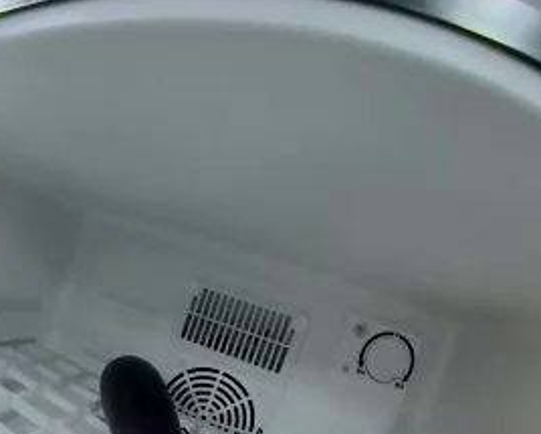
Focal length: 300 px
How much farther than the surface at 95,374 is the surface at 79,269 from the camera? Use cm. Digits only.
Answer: 3.6
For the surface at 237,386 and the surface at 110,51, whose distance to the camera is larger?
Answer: surface at 237,386
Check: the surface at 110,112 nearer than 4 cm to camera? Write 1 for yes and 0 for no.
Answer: 0
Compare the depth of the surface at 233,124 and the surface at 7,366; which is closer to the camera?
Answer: surface at 233,124
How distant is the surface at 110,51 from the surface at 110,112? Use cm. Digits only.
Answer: 2.6
